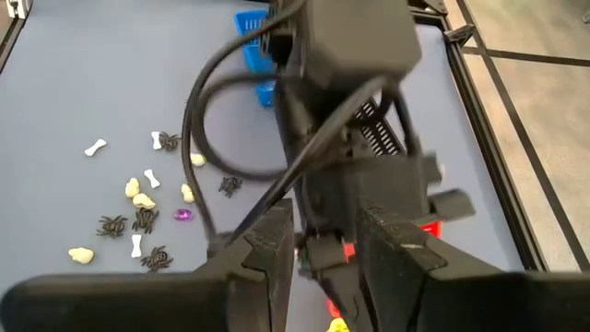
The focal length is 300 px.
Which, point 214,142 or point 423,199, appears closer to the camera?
point 423,199

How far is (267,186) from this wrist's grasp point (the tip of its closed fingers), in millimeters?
297

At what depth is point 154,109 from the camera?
1.375ft

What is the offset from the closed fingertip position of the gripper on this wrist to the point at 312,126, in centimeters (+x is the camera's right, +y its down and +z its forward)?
(0.2, -4.4, 8.8)

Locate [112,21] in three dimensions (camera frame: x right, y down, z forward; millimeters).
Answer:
(-290, -230, 473)

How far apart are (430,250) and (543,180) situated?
1.976 m

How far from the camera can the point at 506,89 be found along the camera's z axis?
182.7cm

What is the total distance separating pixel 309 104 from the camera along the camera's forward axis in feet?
0.617

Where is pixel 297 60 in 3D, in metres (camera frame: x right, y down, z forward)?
(0.002, -0.061, 0.172)

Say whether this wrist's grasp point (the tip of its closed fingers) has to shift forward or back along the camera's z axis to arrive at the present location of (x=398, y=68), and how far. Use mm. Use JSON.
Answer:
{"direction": "forward", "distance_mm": 39}

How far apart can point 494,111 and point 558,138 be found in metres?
0.402

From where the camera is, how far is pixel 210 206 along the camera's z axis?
375 mm

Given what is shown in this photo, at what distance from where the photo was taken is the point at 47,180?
0.351m

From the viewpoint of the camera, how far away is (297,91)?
18.7 cm

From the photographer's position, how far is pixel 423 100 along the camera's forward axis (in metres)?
0.528

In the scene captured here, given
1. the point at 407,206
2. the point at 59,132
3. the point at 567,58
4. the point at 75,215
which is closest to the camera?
the point at 407,206

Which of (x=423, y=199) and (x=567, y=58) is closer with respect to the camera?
(x=423, y=199)

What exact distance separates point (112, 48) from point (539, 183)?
6.346 feet

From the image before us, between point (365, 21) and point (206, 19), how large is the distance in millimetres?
445

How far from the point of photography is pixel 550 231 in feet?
4.696

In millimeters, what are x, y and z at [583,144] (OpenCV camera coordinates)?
(1698, -124, 1736)

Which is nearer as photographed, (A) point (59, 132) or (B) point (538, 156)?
(A) point (59, 132)

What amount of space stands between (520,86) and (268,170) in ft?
6.986

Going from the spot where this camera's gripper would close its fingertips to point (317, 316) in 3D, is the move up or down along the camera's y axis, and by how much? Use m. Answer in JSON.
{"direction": "down", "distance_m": 0.157}

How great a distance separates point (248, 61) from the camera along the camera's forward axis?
475 millimetres

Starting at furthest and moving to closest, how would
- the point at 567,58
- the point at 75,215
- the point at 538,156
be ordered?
1. the point at 567,58
2. the point at 538,156
3. the point at 75,215

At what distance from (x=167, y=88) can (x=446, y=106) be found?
470 millimetres
